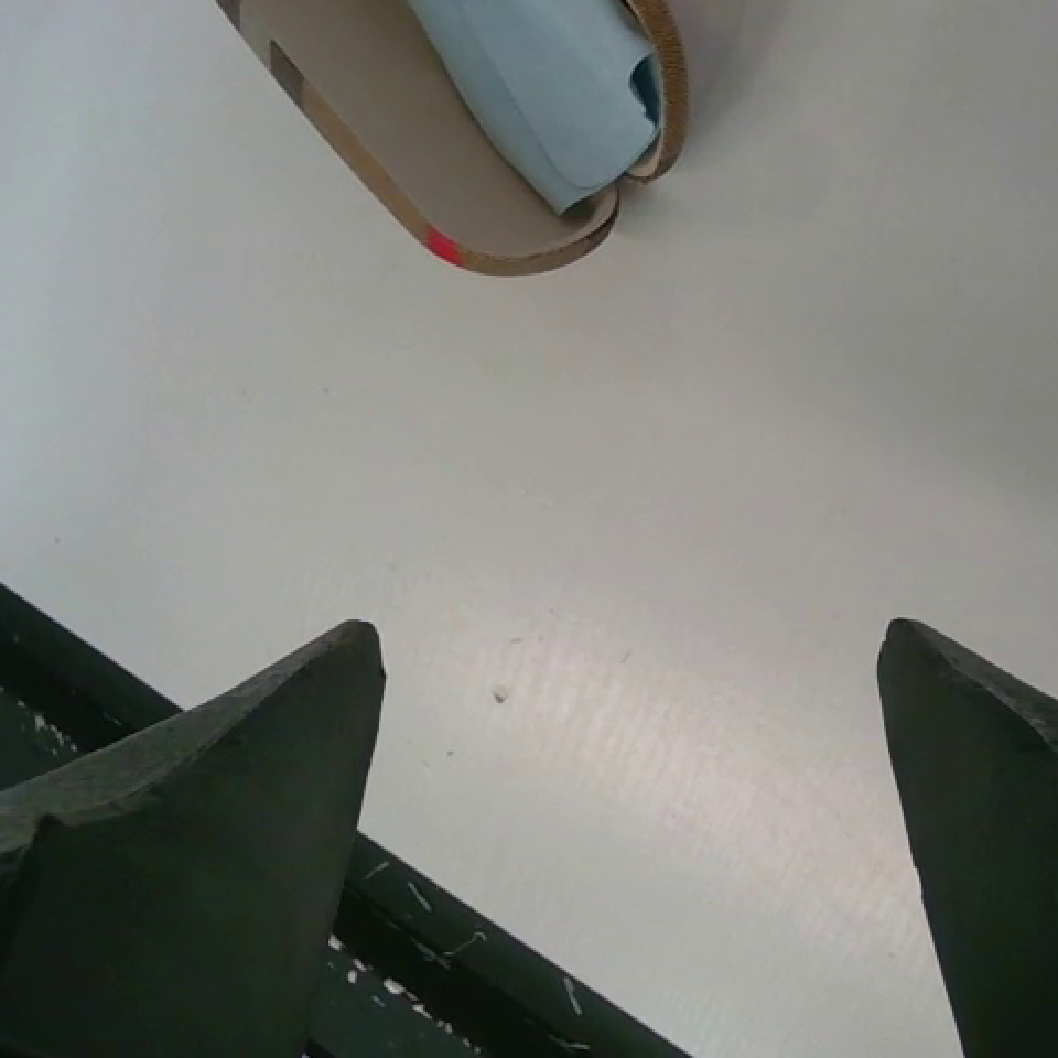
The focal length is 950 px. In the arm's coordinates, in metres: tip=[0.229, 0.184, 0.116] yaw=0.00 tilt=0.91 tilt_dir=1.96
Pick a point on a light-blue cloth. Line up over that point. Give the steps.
Light-blue cloth: at (552, 65)
Where the gripper would land: (814, 567)
Gap right in the image ≈ -0.068 m
Gap up in the image ≈ 0.134 m
Image right, in the arm's axes = (cos(yaw), sin(yaw)) = (cos(0.00), sin(0.00)) = (1.000, 0.000)
Image up, in the arm's axes = (-sin(yaw), cos(yaw)) = (0.000, 1.000)
Move = gap right × image right + gap up × image up = -0.068 × (1.000, 0.000) + 0.134 × (0.000, 1.000) = (-0.068, 0.134) m
Target = tip + move = (0.229, 0.184) + (-0.068, 0.134) = (0.161, 0.318) m
Length of the move = √((-0.068)² + 0.134²) = 0.150 m
Lined up before moving (within 0.02 m)? 0.150 ≥ 0.02, so no
